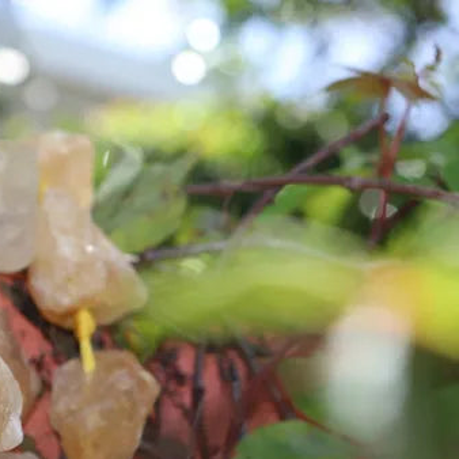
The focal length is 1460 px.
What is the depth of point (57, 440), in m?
0.309
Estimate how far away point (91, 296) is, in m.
0.309
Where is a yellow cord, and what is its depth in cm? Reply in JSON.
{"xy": [86, 338], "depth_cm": 31.0}
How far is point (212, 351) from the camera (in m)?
0.331
